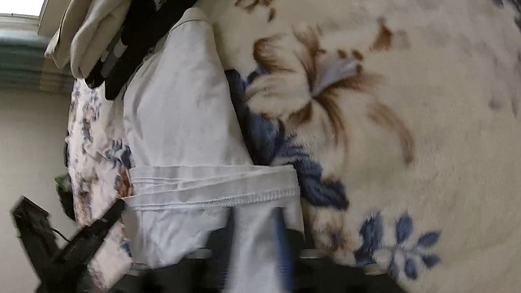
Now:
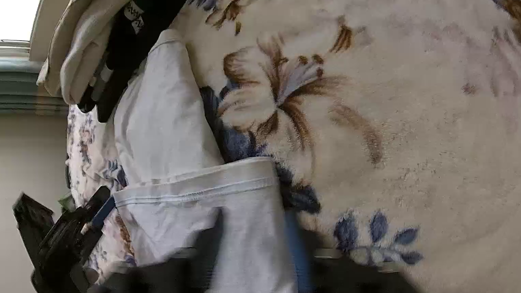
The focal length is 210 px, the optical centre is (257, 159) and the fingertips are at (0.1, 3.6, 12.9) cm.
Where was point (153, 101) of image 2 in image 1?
[172, 79]
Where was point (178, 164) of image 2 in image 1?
[196, 146]
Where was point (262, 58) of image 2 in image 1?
[297, 46]
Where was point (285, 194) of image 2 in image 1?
[312, 188]
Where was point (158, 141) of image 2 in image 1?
[174, 121]
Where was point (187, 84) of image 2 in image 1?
[212, 64]
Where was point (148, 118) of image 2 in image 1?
[164, 97]
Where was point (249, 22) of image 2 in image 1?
[285, 9]
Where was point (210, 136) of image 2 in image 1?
[234, 120]
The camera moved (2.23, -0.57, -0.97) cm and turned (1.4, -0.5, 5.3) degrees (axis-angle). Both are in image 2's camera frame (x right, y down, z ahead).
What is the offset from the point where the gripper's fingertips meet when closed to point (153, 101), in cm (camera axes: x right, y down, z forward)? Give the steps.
Match in image 1: (172, 79)
Lens distortion: too large to triangulate
Depth by eye ≈ 20.8 cm
Right of the camera ≈ -11.7 cm
Down from the camera ≈ -6.5 cm
Offset = (right, down, depth) - fingertips = (-11.7, -6.5, 20.8) - (0.1, 3.6, 12.9) = (-11.8, -10.1, 7.9) cm
Between the fingers? no
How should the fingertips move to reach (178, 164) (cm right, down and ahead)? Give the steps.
Match in image 1: (196, 146)
Lens distortion: too large to triangulate
Depth by eye ≈ 19.5 cm
Right of the camera ≈ -7.8 cm
Down from the camera ≈ 0.5 cm
Offset = (right, down, depth) - fingertips = (-7.8, 0.5, 19.5) - (0.1, 3.6, 12.9) = (-7.9, -3.1, 6.6) cm
Between the fingers? no
